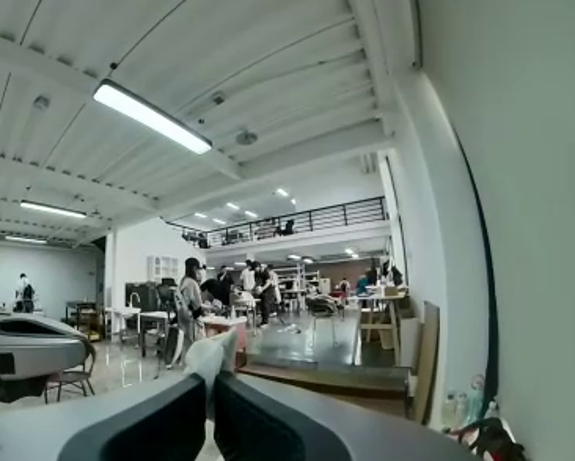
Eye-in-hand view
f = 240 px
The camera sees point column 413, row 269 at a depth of 286.2 centimetres.
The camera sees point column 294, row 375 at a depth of 239.5 centimetres.
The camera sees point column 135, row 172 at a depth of 289.8 centimetres.
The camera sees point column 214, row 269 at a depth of 512.7 centimetres.
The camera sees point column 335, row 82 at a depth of 207.2 centimetres.
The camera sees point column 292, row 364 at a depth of 262.6 centimetres.
